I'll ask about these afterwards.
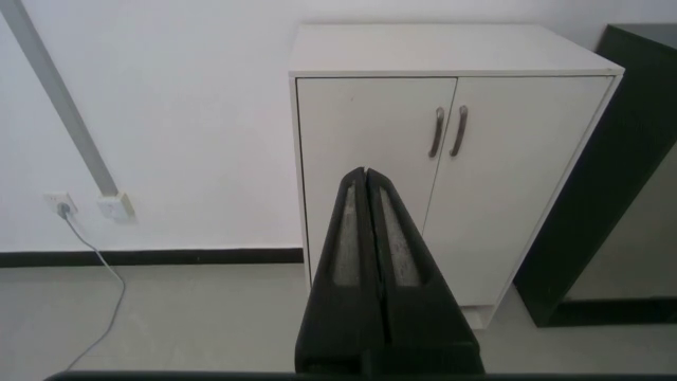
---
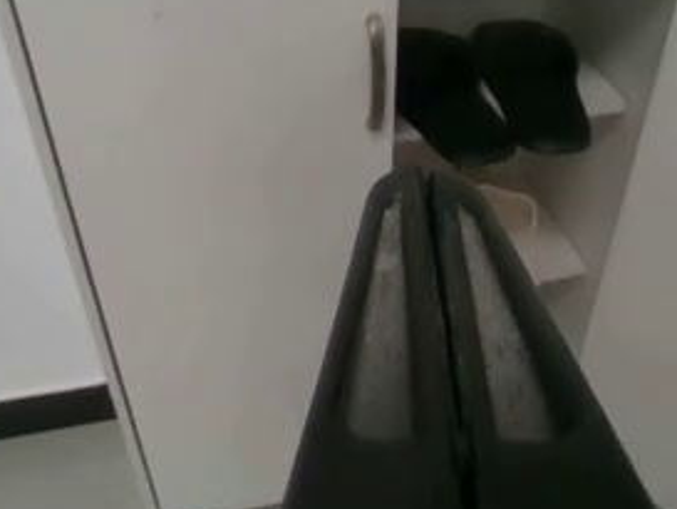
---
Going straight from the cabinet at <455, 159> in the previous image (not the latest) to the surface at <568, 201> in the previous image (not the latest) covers 51.8 cm.
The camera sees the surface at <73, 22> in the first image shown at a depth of 80.9 cm.
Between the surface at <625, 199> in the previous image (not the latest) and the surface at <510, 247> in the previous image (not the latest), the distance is 27.0 cm.
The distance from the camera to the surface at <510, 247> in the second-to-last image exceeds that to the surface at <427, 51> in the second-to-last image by 23.8 cm.
